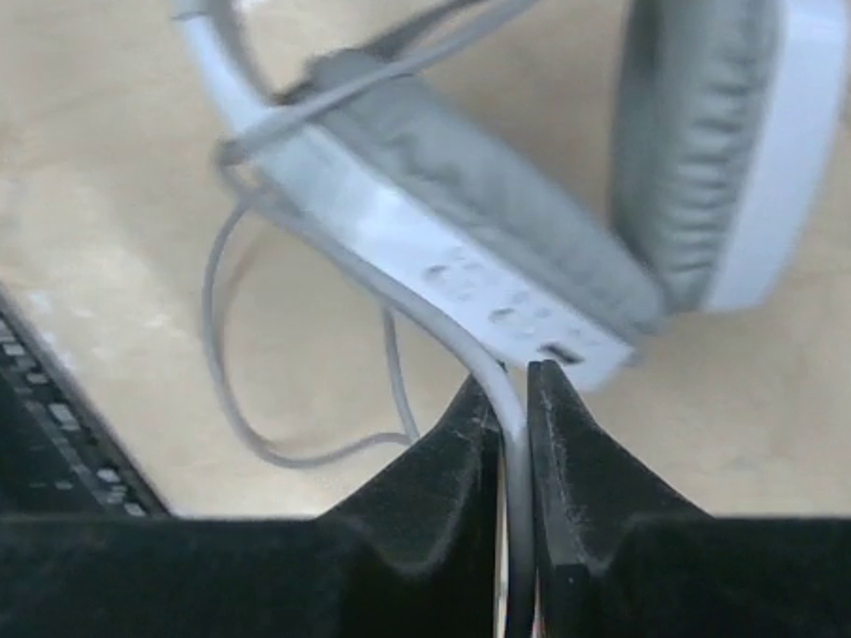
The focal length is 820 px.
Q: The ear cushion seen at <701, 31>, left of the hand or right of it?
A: Right, as far as I can tell.
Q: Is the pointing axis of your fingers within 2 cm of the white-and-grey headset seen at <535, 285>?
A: nope
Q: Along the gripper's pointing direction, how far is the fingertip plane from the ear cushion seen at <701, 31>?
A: Looks like 99 mm.
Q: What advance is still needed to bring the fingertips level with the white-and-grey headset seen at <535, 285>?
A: I'd say 49 mm.
